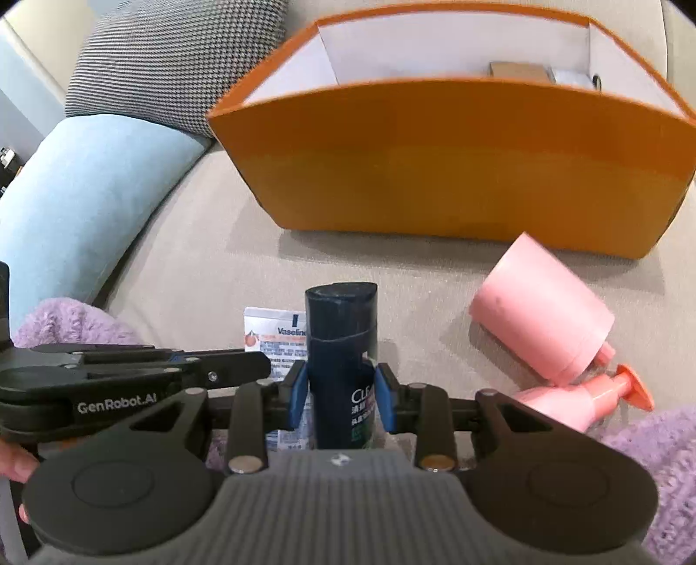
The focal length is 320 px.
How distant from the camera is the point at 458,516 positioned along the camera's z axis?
0.133 ft

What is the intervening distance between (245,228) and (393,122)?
0.657 ft

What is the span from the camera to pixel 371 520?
42mm

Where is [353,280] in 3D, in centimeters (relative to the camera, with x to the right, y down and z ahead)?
(0.9, -0.9, 24.2)

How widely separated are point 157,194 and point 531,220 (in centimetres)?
43.1

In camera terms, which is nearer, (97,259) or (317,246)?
(317,246)

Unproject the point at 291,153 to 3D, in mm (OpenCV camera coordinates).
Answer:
(-31, -87, 190)

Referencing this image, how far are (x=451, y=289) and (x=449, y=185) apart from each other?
7.1cm

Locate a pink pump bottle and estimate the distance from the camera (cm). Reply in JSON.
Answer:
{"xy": [543, 308], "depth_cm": 13.3}

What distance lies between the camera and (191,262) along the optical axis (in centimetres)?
31.7

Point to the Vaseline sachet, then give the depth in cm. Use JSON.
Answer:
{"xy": [272, 332], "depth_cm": 19.4}

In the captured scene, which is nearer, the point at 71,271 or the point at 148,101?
the point at 71,271

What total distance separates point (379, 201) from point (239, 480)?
194mm

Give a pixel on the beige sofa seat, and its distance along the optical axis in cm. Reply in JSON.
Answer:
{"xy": [195, 260], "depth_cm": 31.5}

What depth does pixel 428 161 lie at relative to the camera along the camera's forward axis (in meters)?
0.169

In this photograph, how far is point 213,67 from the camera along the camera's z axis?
0.313 meters

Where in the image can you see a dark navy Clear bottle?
(341,347)

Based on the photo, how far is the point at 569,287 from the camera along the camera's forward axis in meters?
0.128

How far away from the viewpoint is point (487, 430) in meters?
0.070

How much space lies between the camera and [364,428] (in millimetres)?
131

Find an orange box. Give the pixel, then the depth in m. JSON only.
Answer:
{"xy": [456, 174], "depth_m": 0.171}

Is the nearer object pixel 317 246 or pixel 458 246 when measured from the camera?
pixel 458 246
